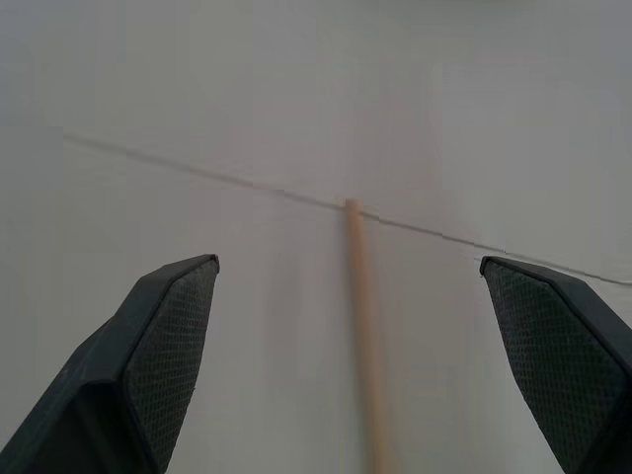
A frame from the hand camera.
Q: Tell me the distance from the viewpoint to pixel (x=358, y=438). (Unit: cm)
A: I'd say 17.3cm.
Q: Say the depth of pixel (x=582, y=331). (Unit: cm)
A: It's roughly 6.4cm from the lens.
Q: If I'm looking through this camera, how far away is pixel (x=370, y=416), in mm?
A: 178mm, roughly.
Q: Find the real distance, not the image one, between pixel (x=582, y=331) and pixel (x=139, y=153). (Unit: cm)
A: Estimated: 24.1cm.
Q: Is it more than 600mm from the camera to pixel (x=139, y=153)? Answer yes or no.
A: no
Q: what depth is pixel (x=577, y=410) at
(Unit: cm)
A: Close to 6.5cm.
